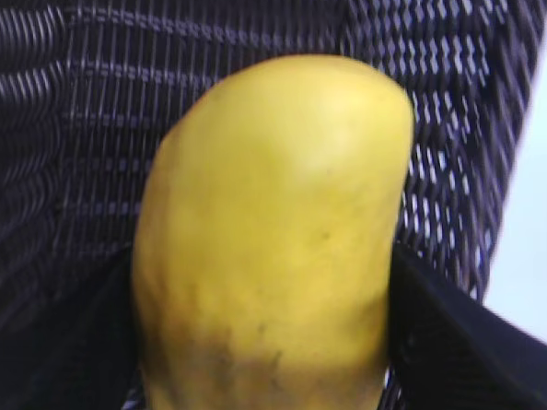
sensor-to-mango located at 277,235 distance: 8.1 centimetres
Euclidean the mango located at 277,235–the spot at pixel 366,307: 2.8 centimetres
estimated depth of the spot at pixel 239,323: 8.6 centimetres
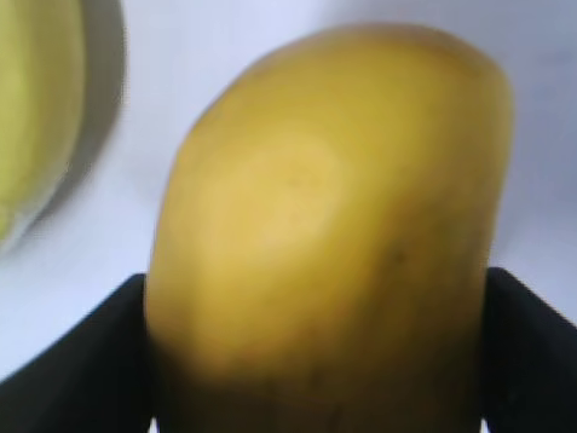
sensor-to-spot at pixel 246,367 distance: 8.7 centimetres
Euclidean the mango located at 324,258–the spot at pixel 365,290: 0.8 centimetres
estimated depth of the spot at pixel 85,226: 20.2 centimetres
